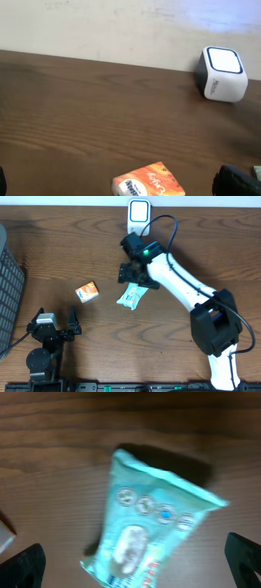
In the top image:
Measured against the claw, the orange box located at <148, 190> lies right.
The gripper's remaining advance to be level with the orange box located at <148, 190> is 10.3 centimeters.
